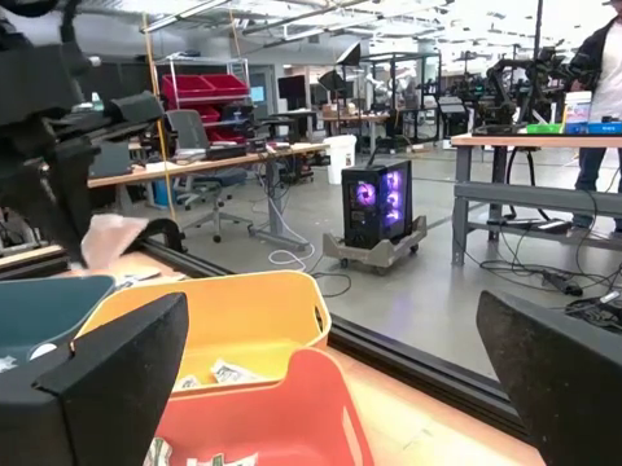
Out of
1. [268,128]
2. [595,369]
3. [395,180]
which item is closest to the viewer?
[595,369]

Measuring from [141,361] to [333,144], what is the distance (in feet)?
12.739

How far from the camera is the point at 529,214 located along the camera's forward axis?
293.2 cm

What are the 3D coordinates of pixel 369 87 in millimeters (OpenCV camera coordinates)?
(697, -1742, 5041)

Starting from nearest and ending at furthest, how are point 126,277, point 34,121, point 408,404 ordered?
point 34,121 < point 408,404 < point 126,277

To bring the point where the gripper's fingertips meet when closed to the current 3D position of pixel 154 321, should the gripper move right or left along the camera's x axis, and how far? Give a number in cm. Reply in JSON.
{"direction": "left", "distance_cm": 3.7}

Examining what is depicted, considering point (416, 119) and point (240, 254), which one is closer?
point (240, 254)

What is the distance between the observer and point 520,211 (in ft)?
9.742

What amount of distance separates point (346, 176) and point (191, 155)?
3.647 ft

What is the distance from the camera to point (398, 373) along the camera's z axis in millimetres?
411

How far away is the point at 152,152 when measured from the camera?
305.2 centimetres

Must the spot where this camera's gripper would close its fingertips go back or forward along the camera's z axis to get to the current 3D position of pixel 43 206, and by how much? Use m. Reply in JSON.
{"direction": "forward", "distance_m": 0.148}

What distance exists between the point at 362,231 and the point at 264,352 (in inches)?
94.46

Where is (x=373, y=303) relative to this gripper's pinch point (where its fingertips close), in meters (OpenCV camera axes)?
(0.340, 0.373, 2.239)

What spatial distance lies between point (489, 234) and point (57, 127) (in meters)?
3.265

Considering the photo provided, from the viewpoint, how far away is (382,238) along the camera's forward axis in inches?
109.16

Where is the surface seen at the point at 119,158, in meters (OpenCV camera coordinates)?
(-1.122, -0.437, 2.397)

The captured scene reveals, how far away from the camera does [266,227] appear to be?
12.154ft

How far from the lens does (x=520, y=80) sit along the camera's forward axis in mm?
2216

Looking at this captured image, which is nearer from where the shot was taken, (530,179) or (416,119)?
(530,179)

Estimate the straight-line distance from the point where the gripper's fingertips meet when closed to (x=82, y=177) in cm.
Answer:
23.5

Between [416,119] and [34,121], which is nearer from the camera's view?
[34,121]

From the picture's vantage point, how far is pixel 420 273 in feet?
8.783

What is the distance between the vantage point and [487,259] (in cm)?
279.9

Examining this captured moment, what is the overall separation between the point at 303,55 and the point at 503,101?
3.402 m

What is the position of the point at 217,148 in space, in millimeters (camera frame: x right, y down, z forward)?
(-689, -619, 3028)

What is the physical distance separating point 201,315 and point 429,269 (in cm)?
246.1
